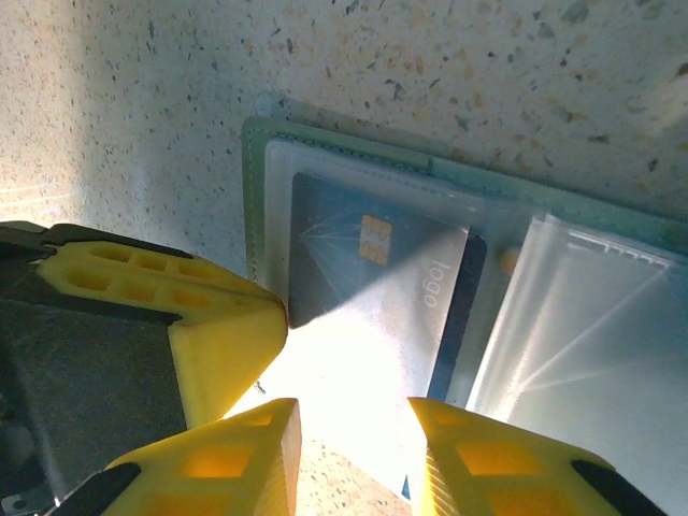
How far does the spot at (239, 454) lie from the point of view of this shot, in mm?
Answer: 70 mm
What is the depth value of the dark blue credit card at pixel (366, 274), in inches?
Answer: 4.1 in
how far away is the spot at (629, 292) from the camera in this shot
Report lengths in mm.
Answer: 70 mm
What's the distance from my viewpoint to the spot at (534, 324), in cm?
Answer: 8.2 cm
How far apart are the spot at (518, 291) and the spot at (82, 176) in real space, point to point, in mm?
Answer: 246 mm
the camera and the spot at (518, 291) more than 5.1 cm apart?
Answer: Yes
